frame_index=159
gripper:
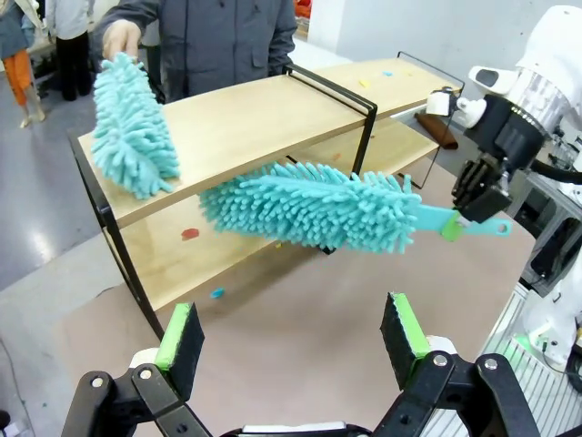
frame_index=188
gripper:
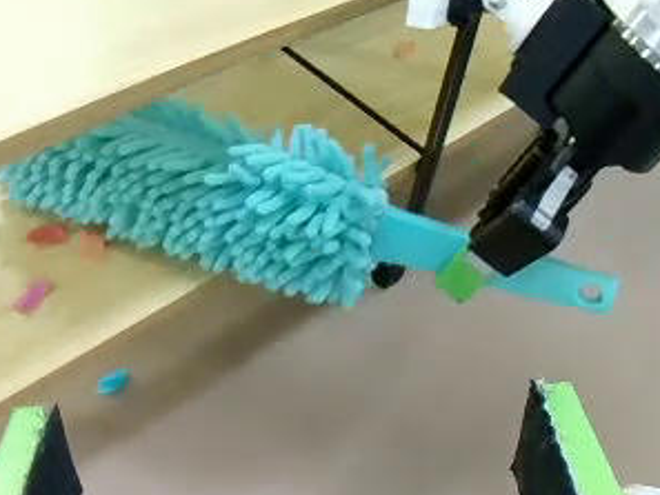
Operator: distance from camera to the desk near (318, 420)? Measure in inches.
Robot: 25.2 in
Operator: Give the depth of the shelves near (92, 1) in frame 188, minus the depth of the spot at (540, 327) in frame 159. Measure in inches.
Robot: -12.3 in
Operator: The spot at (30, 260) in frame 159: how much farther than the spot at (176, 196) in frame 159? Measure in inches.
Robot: 48.4 in
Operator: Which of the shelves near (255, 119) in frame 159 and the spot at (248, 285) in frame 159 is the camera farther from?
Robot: the spot at (248, 285) in frame 159
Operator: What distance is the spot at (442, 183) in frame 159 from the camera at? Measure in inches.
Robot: 38.6 in
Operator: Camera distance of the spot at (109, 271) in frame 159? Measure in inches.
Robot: 61.6 in
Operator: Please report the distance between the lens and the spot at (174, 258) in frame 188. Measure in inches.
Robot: 20.6 in
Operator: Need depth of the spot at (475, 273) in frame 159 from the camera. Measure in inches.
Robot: 29.0 in
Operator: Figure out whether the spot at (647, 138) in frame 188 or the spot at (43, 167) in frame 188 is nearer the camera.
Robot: the spot at (647, 138) in frame 188
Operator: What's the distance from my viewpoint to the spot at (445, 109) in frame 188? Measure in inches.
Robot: 23.0 in
